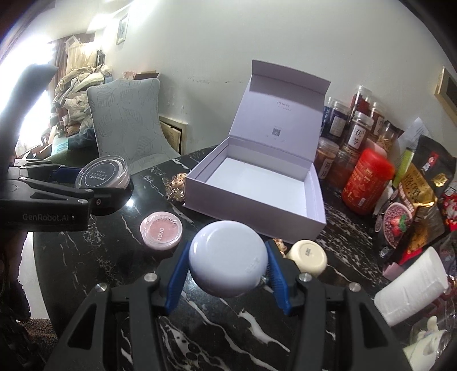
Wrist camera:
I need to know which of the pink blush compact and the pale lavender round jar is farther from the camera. pink blush compact
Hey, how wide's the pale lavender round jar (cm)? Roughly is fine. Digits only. 5
